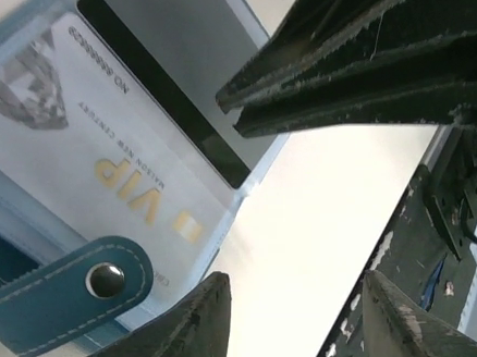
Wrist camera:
Query: Left or right: where is the white VIP card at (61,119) relative to the jaws?
[a] left
[b] right
Result: [a]
Query: From this vantage point, how far off is the white VIP card?
[a] 49.4 centimeters
[b] 14.1 centimeters
[c] 32.5 centimeters
[d] 21.4 centimeters
Result: [b]
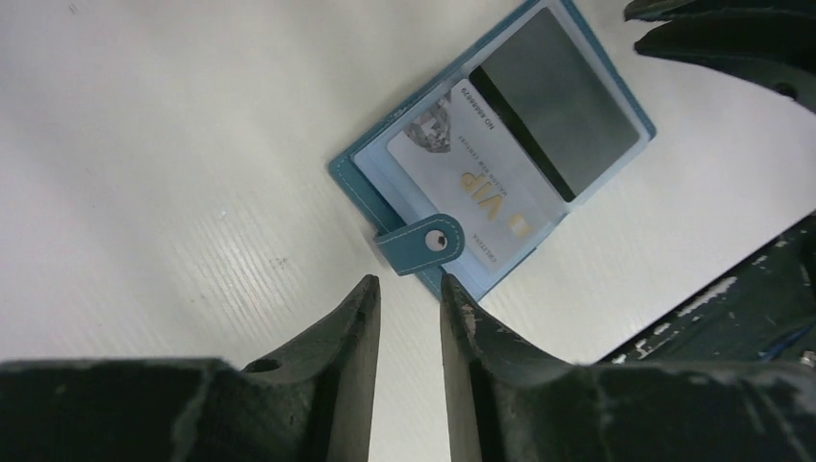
Query: Left or right: where is the white VIP card relative to the jaws?
[a] right
[b] left
Result: [a]
Query: From this vantage point, how far off is the white VIP card?
[a] 20.7 centimeters
[b] 14.2 centimeters
[c] 30.3 centimeters
[d] 9.7 centimeters
Result: [a]
